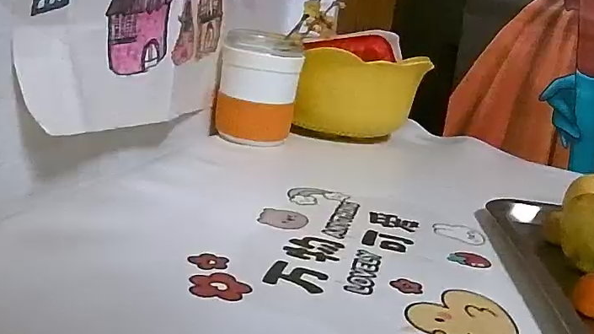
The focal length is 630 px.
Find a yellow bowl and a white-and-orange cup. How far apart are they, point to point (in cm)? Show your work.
Yellow bowl: pixel (348, 95), depth ≈ 65.4 cm
White-and-orange cup: pixel (259, 65), depth ≈ 58.6 cm
Difference across the image ≈ 9.6 cm
Depth difference = 65.4 - 58.6 = 6.8 cm
Total distance = √(difference across the image² + depth difference²) = √(9.6² + 6.8²) = 11.8 cm
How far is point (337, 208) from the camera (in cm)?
45.5
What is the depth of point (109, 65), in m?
0.410
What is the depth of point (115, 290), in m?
0.284
